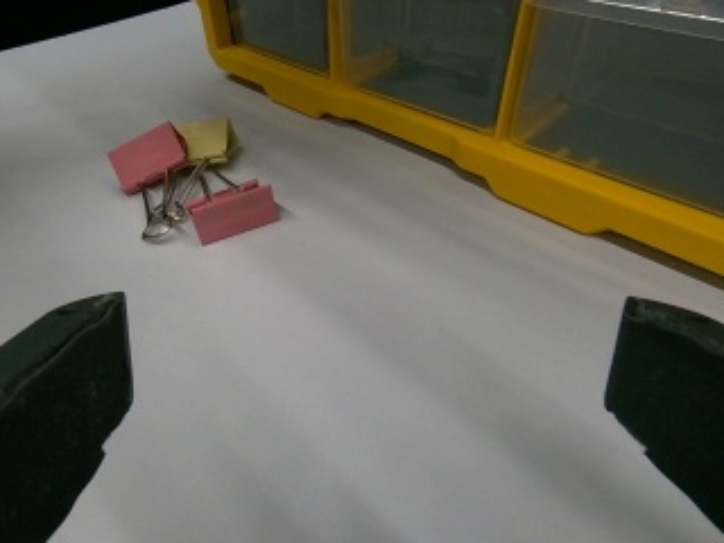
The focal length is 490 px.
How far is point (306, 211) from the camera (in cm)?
26.3
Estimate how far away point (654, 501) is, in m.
0.144
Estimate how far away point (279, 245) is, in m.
0.245
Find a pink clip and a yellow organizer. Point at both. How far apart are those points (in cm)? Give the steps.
Pink clip: at (150, 154), depth ≈ 27.8 cm
Yellow organizer: at (614, 107), depth ≈ 20.7 cm
Difference in the image plane ≈ 22.1 cm
Depth difference = 27.8 − 20.7 = 7.1 cm
Total distance = √(difference in the image plane² + depth difference²) = √(22.1² + 7.1²) = 23.2 cm
